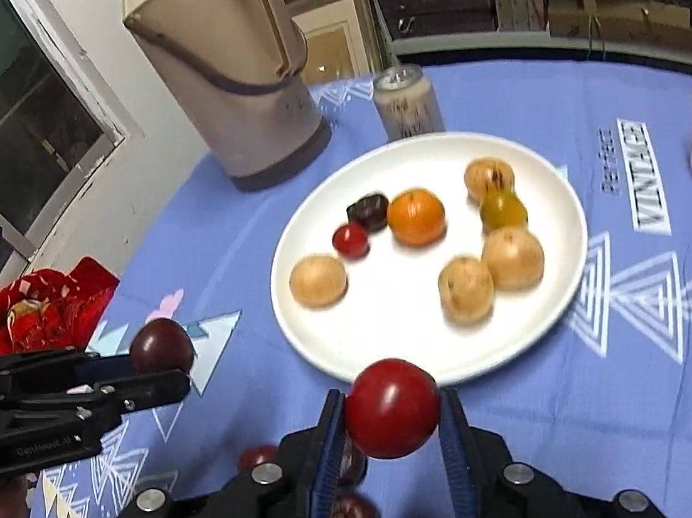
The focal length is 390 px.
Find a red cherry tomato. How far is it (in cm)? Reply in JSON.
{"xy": [391, 409], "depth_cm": 11.4}
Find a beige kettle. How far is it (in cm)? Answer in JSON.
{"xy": [206, 14], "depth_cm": 27.6}
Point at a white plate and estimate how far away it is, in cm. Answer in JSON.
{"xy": [388, 314], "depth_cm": 29.5}
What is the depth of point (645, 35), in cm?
74.5
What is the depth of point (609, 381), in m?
0.22
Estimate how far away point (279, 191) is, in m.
0.45
